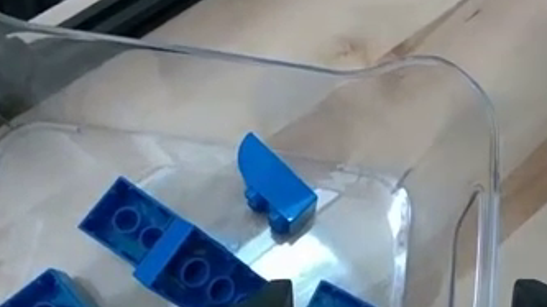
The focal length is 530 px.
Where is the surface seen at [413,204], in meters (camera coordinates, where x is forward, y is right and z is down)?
(0.291, 0.079, 0.028)

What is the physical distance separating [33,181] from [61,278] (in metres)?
0.066

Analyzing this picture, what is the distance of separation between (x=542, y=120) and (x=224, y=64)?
0.194 metres

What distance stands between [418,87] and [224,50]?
117mm

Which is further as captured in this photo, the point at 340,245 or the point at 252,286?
the point at 340,245

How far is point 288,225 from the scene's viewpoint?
26.5 centimetres

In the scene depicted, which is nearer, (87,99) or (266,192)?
(266,192)

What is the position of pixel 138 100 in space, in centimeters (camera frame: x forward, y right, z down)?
(31.9, -7.4, -2.8)

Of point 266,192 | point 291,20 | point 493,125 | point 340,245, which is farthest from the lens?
point 291,20

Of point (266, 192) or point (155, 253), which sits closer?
point (155, 253)

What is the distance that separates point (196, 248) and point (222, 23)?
151mm

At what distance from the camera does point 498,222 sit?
0.938ft

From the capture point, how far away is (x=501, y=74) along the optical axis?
0.318 meters

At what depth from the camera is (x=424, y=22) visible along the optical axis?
33.2 centimetres

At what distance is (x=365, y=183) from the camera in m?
0.297

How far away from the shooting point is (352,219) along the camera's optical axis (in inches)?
11.42

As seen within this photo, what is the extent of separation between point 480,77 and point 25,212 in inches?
10.53

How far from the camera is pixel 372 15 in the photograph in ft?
1.099

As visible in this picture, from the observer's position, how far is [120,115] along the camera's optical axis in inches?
12.42

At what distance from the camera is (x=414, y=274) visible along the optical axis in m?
0.278

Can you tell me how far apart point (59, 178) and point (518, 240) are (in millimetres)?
253

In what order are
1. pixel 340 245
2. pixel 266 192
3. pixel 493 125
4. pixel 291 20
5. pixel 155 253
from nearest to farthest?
pixel 155 253, pixel 266 192, pixel 340 245, pixel 493 125, pixel 291 20

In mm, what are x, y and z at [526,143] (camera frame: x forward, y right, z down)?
(302, 151, -7)
